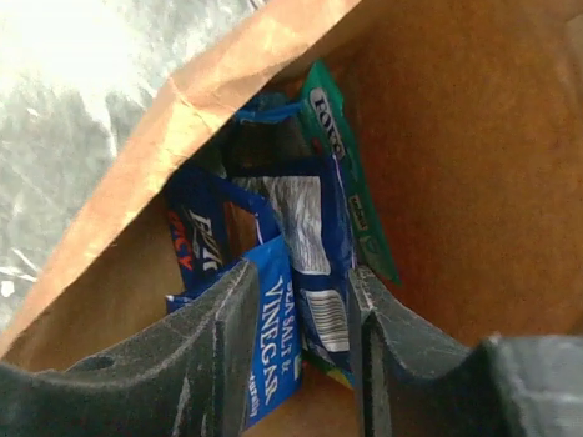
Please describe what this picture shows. A dark two-fingered gripper reaches into an open brown paper bag containing several blue and green packets, with a shiny grey surface visible outside the bag.
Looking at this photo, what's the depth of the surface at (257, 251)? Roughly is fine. 25cm
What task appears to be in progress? Picking up or placing packets in a paper bag.
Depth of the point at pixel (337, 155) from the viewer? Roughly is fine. 26cm
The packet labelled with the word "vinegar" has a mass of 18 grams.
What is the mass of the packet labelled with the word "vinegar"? 18 grams.
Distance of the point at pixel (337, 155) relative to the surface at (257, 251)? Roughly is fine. 7cm
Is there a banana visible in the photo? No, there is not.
